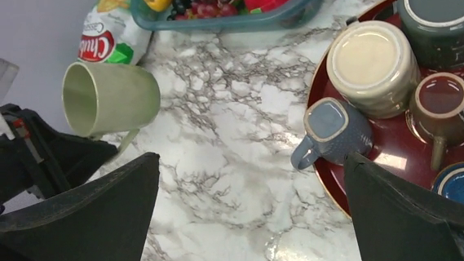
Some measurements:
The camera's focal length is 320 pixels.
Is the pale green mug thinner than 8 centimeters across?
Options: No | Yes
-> No
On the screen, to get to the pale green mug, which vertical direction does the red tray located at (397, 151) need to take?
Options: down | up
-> up
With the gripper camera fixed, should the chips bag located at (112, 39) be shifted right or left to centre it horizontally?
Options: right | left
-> right
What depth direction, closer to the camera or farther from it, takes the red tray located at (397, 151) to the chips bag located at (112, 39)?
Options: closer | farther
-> farther
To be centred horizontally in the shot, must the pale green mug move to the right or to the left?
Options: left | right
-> right
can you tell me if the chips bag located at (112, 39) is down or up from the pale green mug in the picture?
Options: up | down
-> up
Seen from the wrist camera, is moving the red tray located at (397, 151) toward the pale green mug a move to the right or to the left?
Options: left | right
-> left
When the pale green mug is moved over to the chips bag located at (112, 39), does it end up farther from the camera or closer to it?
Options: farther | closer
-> farther
